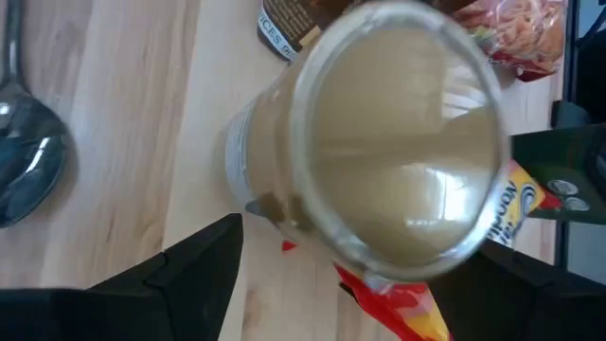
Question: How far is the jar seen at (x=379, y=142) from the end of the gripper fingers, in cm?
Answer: About 5.4 centimeters

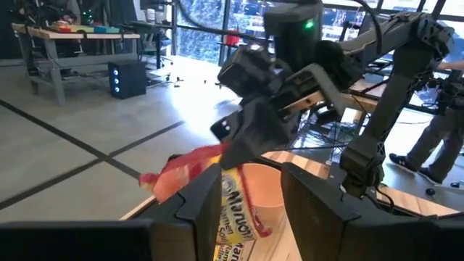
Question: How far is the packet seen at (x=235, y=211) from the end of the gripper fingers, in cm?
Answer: About 12.2 centimeters

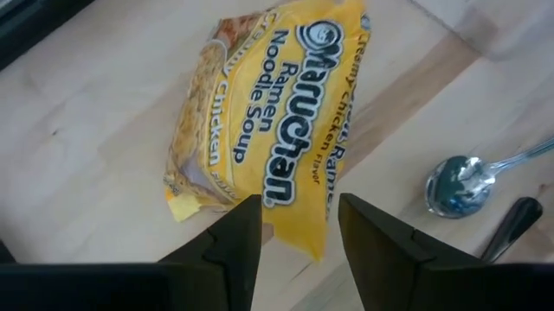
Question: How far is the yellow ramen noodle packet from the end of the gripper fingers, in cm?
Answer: About 4.2 centimeters

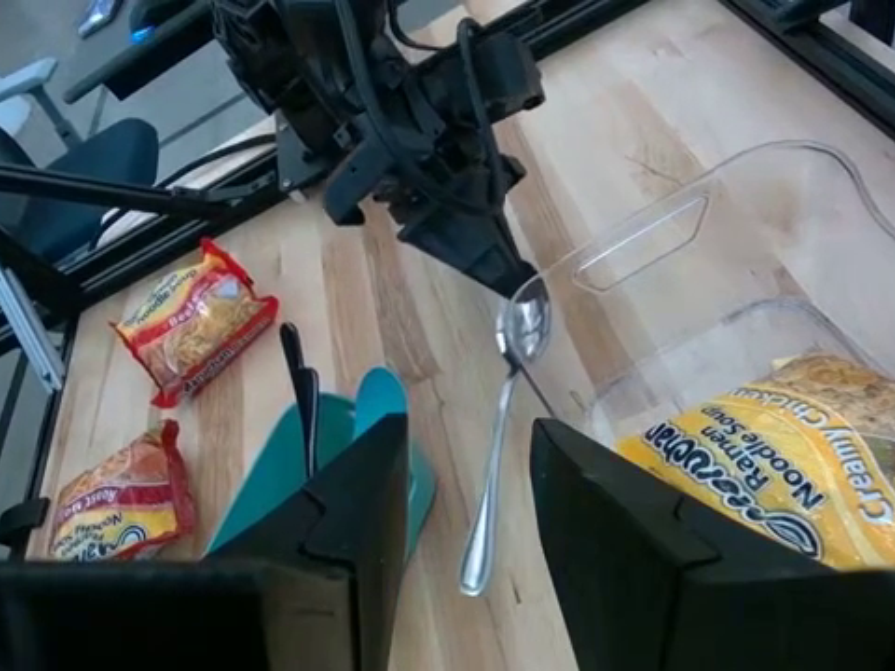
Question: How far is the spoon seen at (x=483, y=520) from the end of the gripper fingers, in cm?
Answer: About 26.2 centimeters

